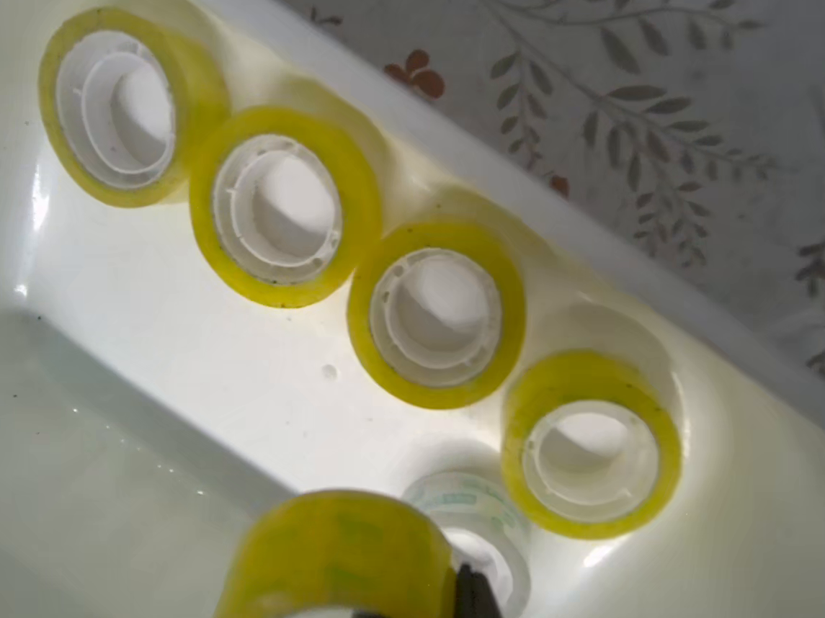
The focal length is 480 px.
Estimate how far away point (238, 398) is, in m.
0.167
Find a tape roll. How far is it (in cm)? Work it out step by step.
Position in the image: (119, 65)
Edges: (82, 188), (162, 28)
Span in pixels = √((162 − 82)² + (188 − 28)²) = 179 px
Real span ≈ 4.6 cm
Depth = focal length × real span / span in pixels = 480 × 4.6 / 179 = 12.3 cm
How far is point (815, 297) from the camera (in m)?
0.129
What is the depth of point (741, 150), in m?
0.122
